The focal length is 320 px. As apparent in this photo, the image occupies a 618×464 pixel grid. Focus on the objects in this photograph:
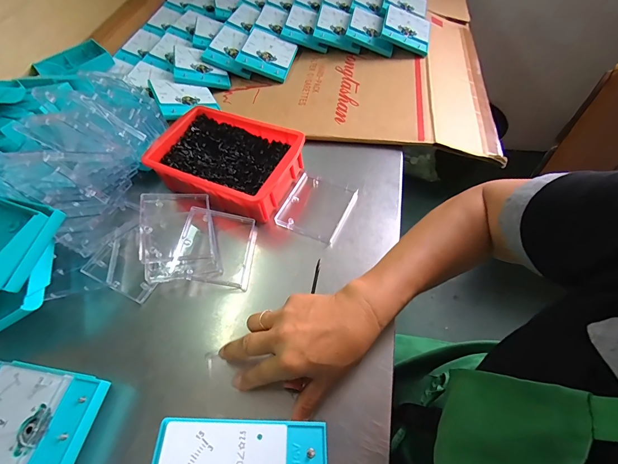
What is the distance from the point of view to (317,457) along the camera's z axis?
0.22 meters

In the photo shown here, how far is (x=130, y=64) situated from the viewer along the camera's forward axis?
597 mm

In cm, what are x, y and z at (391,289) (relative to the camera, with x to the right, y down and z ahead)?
(7.8, 5.4, 29.7)

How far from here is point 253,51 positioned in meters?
0.60

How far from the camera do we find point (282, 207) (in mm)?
449

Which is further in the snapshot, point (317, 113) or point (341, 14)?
point (341, 14)

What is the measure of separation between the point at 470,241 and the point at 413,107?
31.4 centimetres

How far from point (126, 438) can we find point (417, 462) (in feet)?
0.98

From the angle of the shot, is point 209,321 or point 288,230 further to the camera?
point 288,230

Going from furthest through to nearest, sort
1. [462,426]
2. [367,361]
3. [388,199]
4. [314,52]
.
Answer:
[314,52]
[388,199]
[367,361]
[462,426]

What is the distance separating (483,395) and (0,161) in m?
0.55

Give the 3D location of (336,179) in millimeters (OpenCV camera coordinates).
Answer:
(41, -78, 464)

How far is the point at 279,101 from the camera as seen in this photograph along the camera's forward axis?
1.865ft

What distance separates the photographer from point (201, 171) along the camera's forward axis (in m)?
0.45

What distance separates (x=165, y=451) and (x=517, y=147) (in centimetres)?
172.2

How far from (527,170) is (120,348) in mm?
1758

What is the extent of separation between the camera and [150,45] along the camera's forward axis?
63.7 cm

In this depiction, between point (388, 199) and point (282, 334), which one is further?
point (388, 199)

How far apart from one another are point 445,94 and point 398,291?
0.45 m

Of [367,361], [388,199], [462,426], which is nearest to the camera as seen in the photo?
[462,426]

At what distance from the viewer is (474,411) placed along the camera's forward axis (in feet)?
0.75

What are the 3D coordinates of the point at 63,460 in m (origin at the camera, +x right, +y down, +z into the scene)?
(-0.217, 0.202, 0.278)

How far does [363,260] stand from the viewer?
0.40 metres
